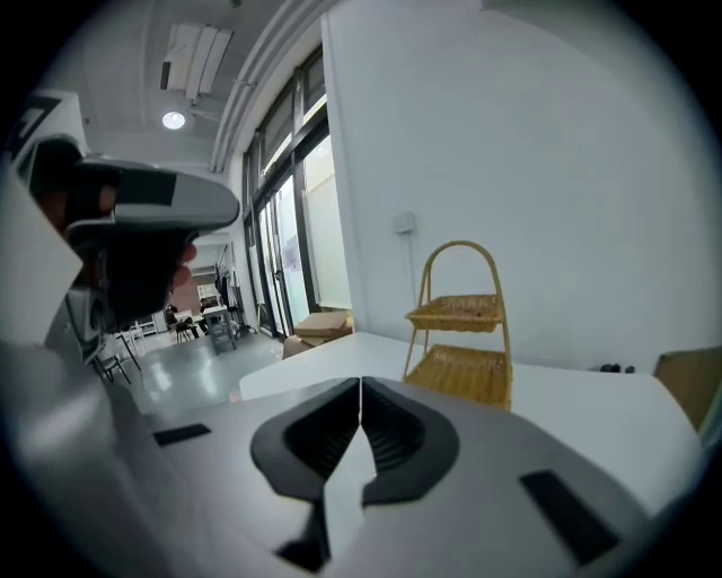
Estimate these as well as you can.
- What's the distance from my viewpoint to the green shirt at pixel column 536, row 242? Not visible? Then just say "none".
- none
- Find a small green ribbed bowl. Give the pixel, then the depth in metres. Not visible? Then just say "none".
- none
